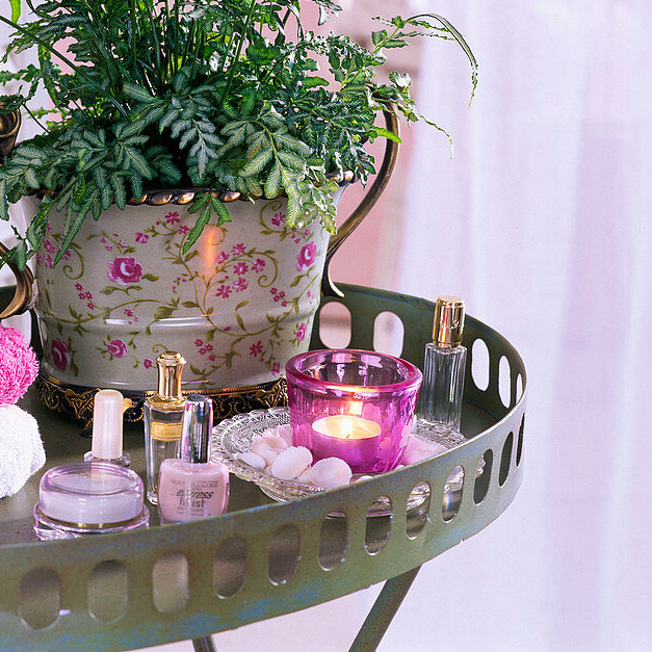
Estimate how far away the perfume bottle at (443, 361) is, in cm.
207.6
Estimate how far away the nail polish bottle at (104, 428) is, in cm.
188.8
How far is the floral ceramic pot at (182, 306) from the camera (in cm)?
201.3
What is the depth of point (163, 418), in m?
1.93
